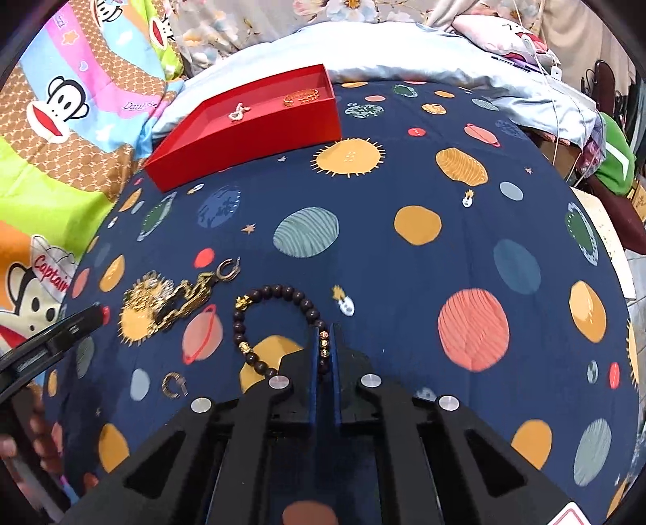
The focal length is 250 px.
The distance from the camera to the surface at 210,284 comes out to 6.6in.
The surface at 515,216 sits 6.0in from the camera.
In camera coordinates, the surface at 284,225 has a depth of 7.4in.
